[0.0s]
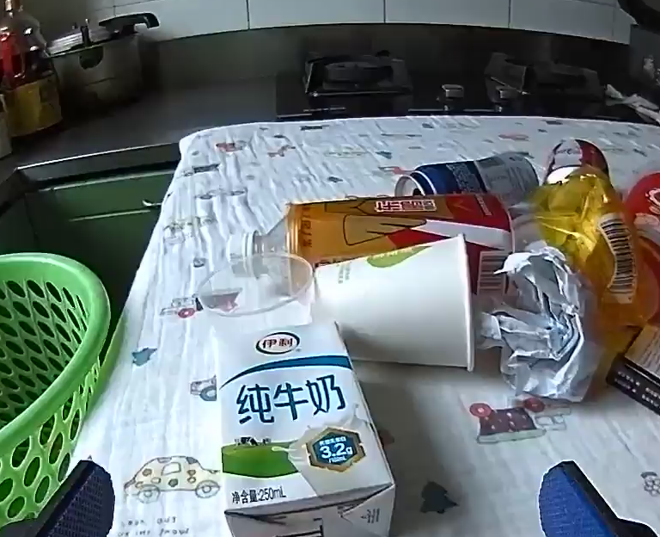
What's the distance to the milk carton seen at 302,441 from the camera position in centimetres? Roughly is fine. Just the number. 20
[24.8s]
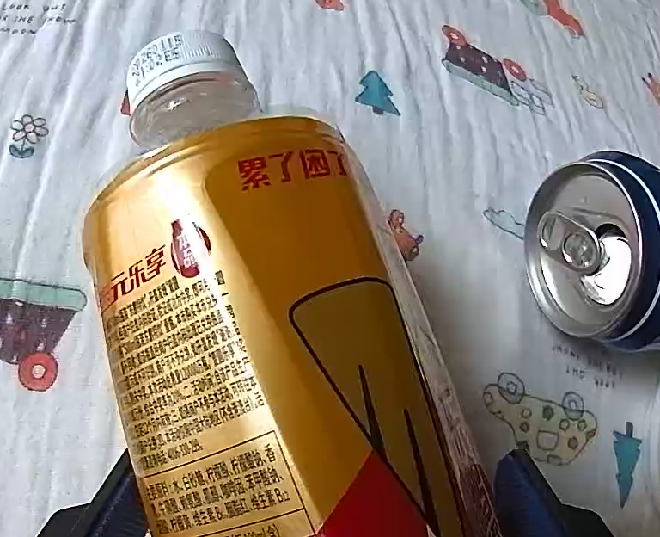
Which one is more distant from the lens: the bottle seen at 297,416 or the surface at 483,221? surface at 483,221
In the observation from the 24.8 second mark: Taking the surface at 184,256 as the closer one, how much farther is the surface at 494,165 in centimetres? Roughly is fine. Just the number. 10
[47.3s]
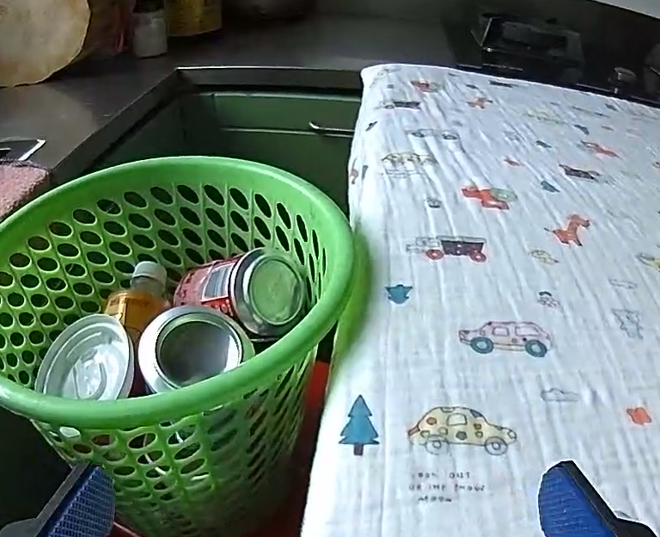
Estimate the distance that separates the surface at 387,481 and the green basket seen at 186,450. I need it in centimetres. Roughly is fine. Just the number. 13
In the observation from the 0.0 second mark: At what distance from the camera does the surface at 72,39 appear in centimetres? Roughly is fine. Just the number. 93
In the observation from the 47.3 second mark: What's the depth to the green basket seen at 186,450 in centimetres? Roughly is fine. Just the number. 28
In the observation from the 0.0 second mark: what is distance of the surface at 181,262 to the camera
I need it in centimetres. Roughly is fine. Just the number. 41
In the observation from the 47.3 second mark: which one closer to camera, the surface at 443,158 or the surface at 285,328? surface at 285,328
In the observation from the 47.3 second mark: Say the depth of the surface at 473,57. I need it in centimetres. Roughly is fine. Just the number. 84
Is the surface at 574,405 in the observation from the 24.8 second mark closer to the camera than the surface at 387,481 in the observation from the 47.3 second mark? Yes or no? Yes.
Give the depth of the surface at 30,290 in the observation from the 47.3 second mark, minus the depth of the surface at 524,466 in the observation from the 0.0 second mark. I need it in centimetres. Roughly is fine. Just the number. 14
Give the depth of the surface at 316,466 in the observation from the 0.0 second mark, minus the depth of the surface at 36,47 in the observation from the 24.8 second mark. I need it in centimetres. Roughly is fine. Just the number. 4
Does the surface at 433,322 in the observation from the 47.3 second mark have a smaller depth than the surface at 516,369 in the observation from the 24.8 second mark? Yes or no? No.
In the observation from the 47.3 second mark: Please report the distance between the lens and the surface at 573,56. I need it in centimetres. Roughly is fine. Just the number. 86
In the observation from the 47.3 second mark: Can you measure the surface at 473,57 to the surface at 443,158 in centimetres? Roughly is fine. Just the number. 48
